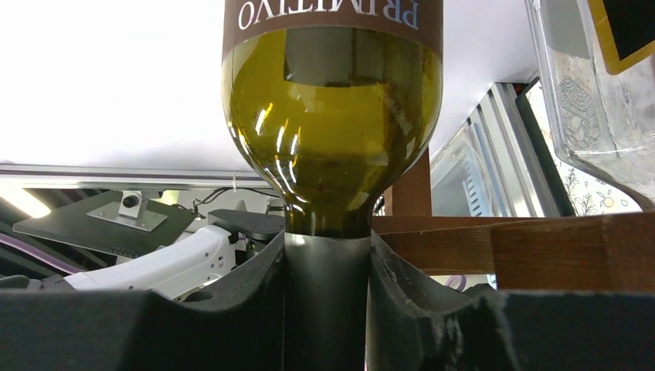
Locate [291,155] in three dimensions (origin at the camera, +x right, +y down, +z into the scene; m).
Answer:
(-0.011, -0.009, 0.094)

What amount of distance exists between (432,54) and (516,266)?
67 millimetres

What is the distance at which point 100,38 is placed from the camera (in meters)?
0.37

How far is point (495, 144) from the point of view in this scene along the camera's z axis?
465 mm

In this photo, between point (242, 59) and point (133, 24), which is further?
point (133, 24)

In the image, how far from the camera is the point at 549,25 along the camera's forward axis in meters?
0.15

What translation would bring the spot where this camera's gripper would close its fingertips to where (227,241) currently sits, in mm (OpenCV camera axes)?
(-137, 51, 297)

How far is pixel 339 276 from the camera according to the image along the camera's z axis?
102 millimetres

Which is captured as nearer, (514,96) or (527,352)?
(527,352)

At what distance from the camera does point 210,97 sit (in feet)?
1.53

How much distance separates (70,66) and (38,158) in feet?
0.89

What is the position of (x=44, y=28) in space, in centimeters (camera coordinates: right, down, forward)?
(-31.2, -17.5, 36.0)

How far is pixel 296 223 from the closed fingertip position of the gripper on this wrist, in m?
0.04

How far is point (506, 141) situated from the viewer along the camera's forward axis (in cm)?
44.4

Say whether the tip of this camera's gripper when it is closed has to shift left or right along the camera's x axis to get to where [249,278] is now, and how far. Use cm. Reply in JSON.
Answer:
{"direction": "left", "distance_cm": 2.0}

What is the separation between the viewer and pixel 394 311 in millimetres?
63

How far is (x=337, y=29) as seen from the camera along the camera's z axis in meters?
0.09

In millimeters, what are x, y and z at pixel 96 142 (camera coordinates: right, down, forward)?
(-385, -77, 544)

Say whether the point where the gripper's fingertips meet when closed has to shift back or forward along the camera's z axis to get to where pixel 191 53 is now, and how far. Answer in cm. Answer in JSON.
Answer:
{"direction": "forward", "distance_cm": 25.1}

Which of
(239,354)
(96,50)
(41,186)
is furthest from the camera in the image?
(41,186)

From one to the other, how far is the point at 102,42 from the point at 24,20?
69 millimetres

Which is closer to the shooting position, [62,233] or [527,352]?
[527,352]

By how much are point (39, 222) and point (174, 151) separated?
0.747 ft

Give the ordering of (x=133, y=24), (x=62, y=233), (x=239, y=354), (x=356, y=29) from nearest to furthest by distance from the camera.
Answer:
(x=239, y=354) < (x=356, y=29) < (x=133, y=24) < (x=62, y=233)

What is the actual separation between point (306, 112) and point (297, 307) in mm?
59

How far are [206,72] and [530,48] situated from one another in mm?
416

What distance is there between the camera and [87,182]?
0.60m
